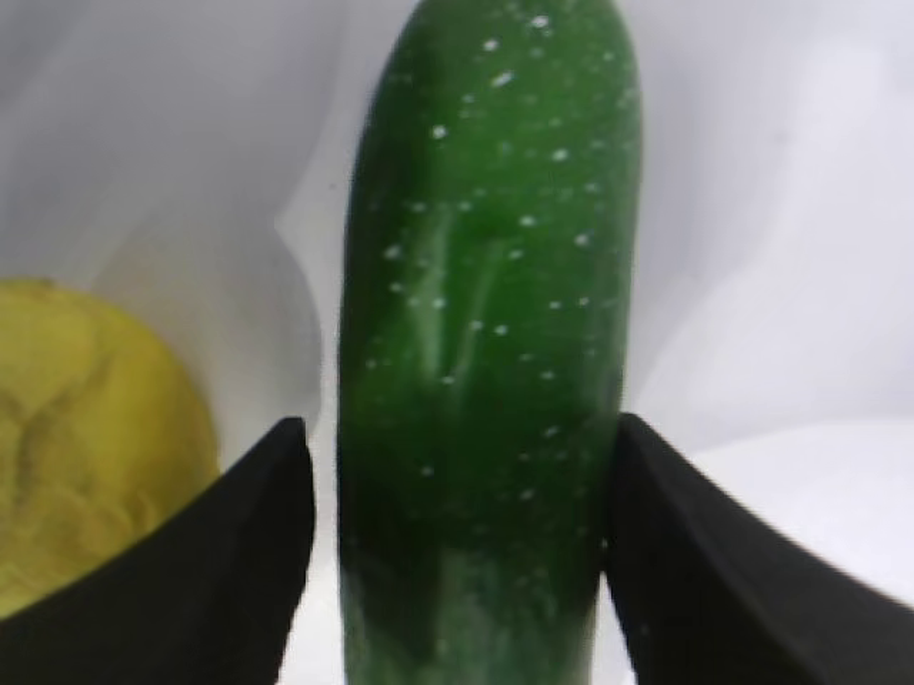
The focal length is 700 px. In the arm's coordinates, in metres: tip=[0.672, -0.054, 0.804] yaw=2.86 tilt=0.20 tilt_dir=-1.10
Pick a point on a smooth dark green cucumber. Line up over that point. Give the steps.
Smooth dark green cucumber: pixel (486, 358)
Where the gripper would land: (453, 463)
Error right in the image ≈ 0.007 m
Error up in the image ≈ 0.027 m
Image right, in the arm's axes = (cos(yaw), sin(yaw)) = (cos(2.86), sin(2.86)) = (-0.961, 0.278)
Image up, in the arm's axes = (-sin(yaw), cos(yaw)) = (-0.278, -0.961)
Move = error right × image right + error up × image up = 0.007 × (-0.961, 0.278) + 0.027 × (-0.278, -0.961) = (-0.014, -0.024) m
New position = tip + move = (0.672, -0.054) + (-0.014, -0.024) = (0.658, -0.078) m
Length of the move = √((-0.014)² + (-0.024)²) = 0.028 m
Lined up to begin with (within 0.02 m)? 0.028 ≥ 0.02, so no
